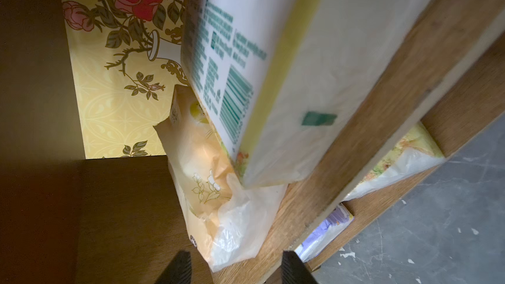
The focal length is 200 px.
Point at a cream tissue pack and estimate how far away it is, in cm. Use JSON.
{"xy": [229, 214], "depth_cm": 11.9}
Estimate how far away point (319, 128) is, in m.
0.087
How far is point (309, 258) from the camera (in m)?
0.271
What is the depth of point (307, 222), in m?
0.124
